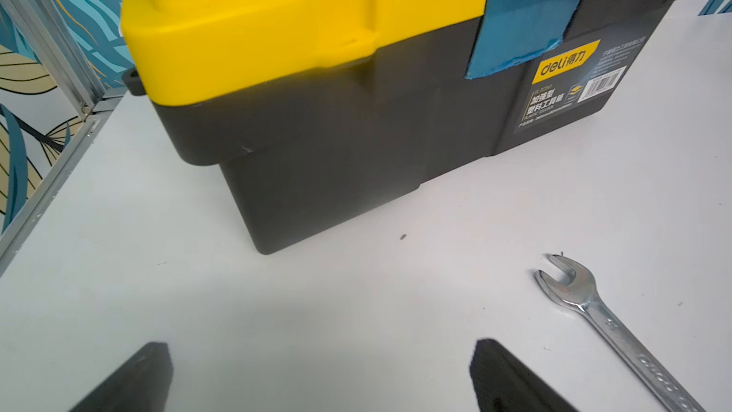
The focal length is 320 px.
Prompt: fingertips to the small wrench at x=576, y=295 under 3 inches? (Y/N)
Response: N.

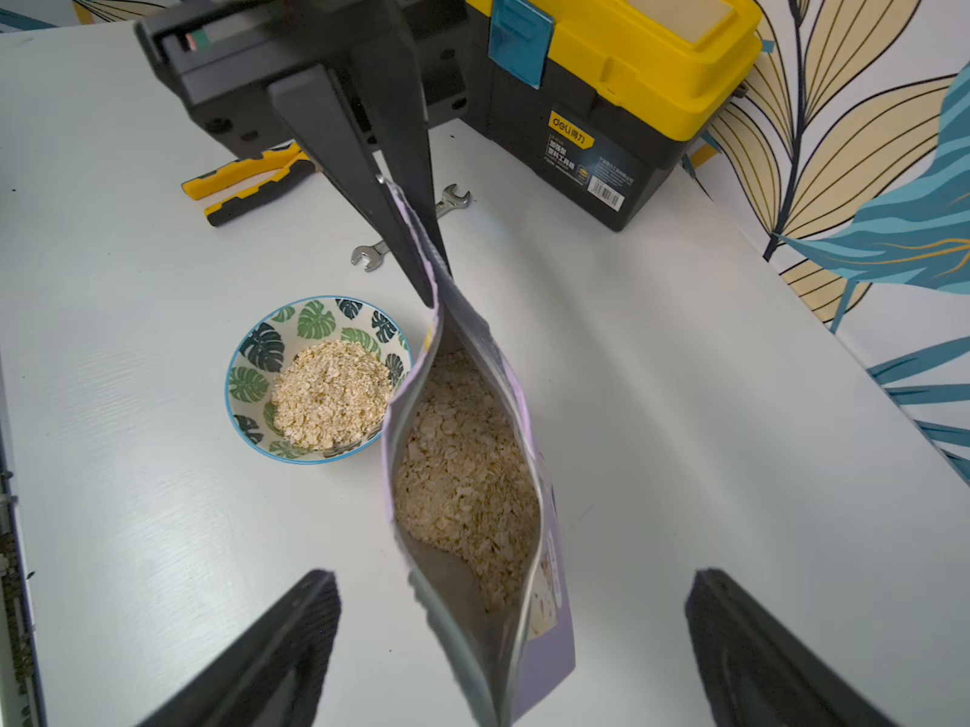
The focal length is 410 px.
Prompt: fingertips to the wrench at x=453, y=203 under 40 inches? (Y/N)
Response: Y.

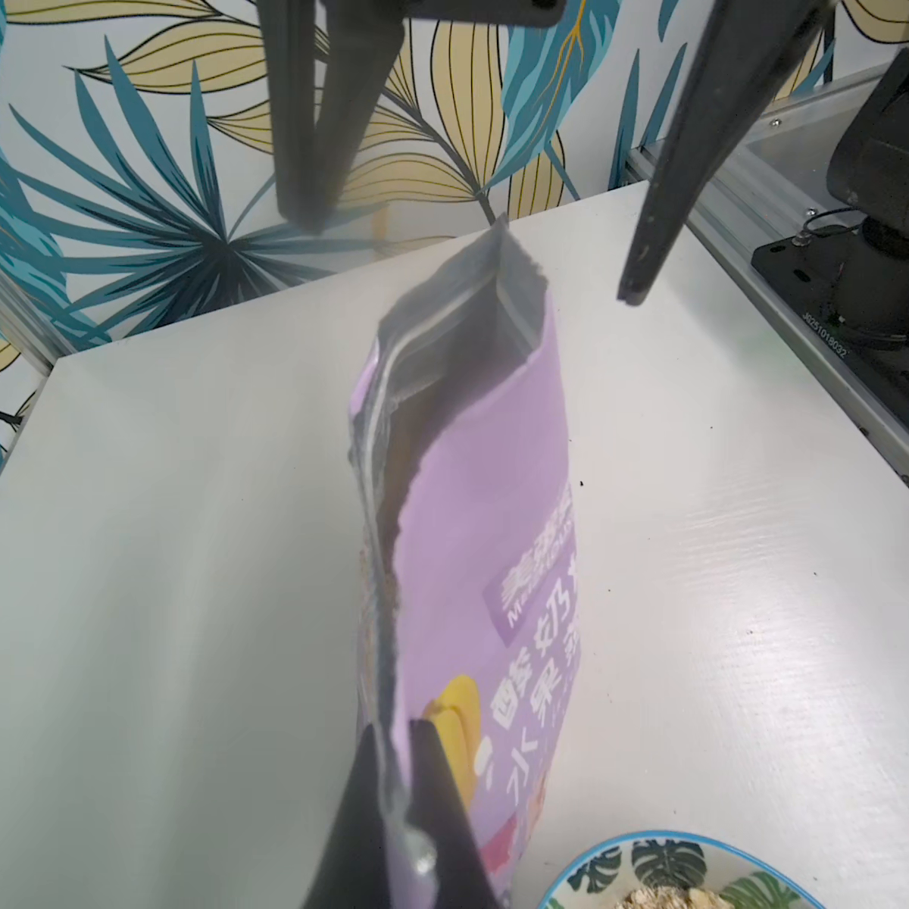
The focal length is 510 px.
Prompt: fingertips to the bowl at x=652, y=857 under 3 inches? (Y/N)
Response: N.

